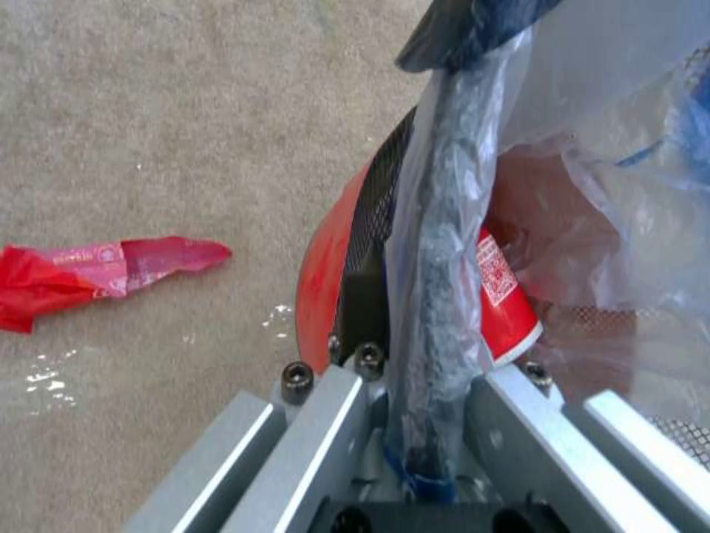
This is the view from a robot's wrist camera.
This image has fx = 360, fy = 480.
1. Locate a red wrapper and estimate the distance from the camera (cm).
(97, 270), 36 centimeters
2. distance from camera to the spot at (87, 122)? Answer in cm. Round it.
43 centimeters.
